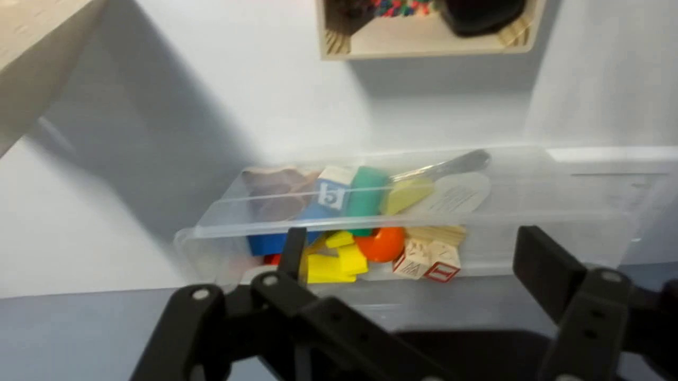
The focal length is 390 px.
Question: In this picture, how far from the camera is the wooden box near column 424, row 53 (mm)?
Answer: 260mm

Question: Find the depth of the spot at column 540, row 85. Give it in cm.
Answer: 32.4cm

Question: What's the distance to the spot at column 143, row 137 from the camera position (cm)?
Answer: 37.3cm

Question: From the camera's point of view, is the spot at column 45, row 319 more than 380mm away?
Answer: yes

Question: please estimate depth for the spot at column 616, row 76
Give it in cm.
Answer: 31.9cm

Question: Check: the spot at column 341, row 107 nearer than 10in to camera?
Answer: no

